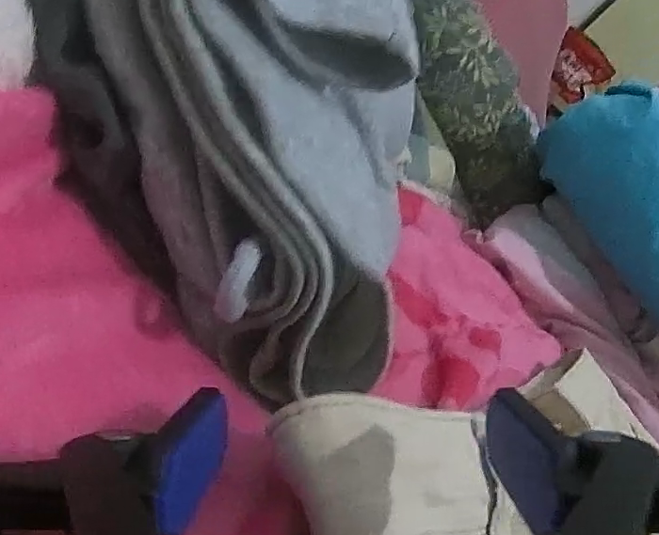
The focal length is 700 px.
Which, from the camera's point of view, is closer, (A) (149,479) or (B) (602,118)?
(A) (149,479)

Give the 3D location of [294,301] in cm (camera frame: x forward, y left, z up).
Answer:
(19.5, 1.0, -0.9)

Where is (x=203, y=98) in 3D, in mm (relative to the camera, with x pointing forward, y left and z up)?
(186, 35, 46)

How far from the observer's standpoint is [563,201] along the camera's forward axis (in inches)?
25.07

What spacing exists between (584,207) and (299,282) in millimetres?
448

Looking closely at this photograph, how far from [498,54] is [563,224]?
0.548 ft

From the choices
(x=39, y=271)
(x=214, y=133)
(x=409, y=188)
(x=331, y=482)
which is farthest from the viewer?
(x=409, y=188)

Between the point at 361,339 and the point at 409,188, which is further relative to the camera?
the point at 409,188

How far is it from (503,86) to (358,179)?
406 mm

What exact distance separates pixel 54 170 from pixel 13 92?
2.8 centimetres

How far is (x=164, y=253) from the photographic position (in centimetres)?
21.3

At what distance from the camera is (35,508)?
0.302ft

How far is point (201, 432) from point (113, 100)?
0.112 metres

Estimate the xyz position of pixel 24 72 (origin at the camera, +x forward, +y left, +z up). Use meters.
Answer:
(0.183, 0.088, 0.055)

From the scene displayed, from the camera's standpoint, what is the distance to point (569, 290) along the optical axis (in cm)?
57.3

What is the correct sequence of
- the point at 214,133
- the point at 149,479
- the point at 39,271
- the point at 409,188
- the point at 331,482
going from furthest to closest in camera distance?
the point at 409,188
the point at 214,133
the point at 39,271
the point at 331,482
the point at 149,479

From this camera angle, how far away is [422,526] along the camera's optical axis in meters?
0.136

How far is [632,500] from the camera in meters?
0.081

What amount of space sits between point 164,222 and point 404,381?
0.147 meters

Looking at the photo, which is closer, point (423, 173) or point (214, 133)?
point (214, 133)

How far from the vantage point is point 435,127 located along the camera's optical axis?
58.5cm

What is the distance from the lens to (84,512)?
83mm

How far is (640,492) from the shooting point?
84 mm
